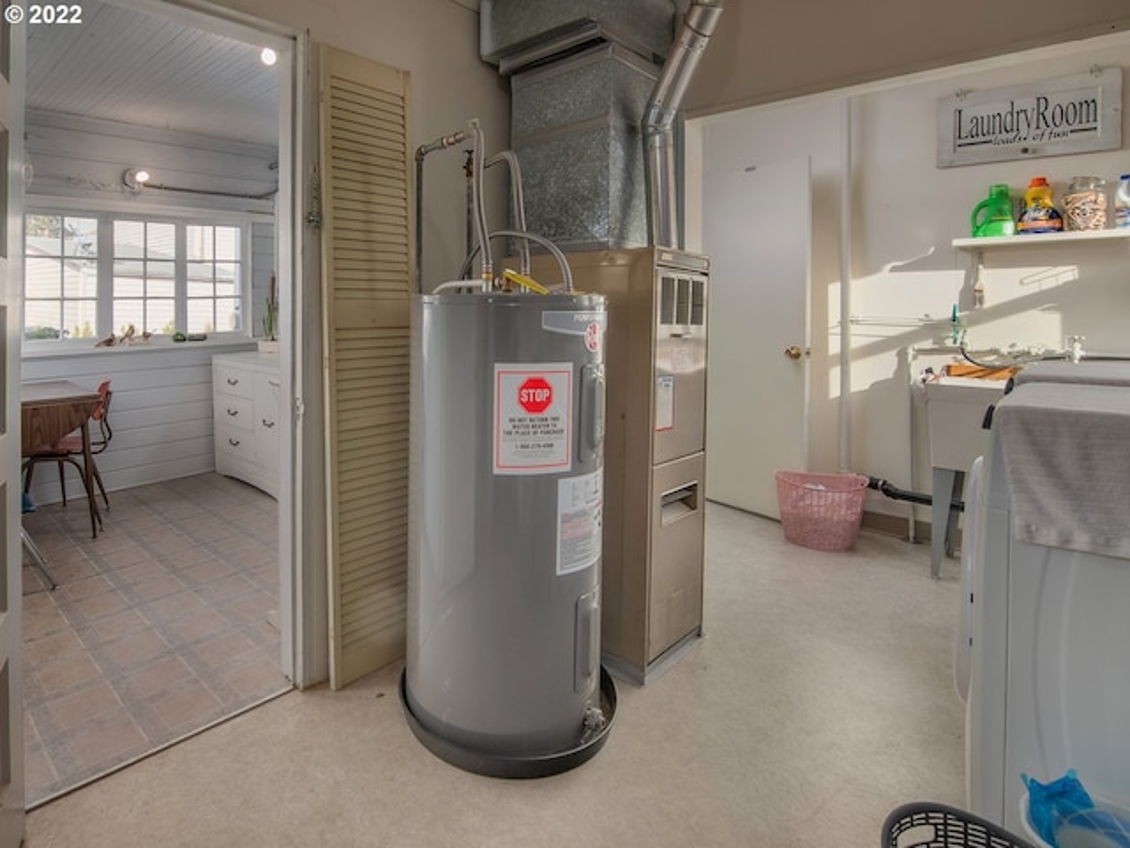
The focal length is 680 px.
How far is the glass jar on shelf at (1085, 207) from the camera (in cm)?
308.4
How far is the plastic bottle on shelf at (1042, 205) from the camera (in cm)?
319.1
